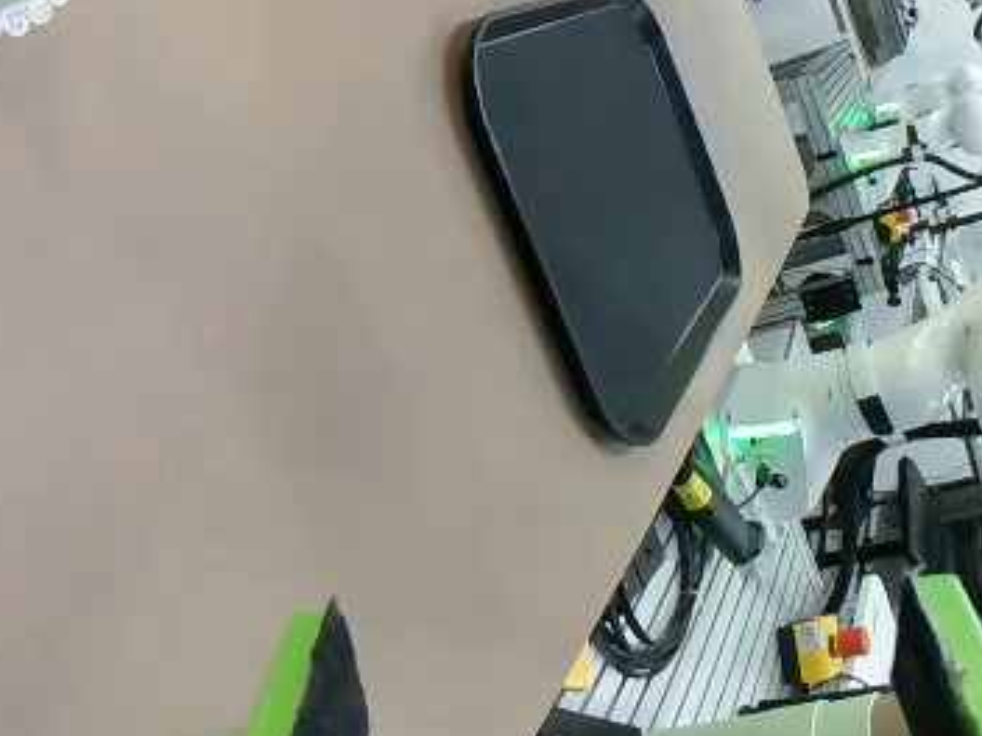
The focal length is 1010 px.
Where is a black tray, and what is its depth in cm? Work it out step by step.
Position in the image: (584, 132)
Endpoints: (538, 3), (684, 389)
Size in pixels = sqrt((684 - 538)^2 + (389 - 3)^2) = 413 px
Physical size ≈ 28.6 cm
Distance = focal length * physical size / size in pixels = 1010 * 28.6 / 413 = 69.9 cm
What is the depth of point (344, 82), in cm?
44.2
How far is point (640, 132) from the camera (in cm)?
80.9
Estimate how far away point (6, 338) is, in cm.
24.2
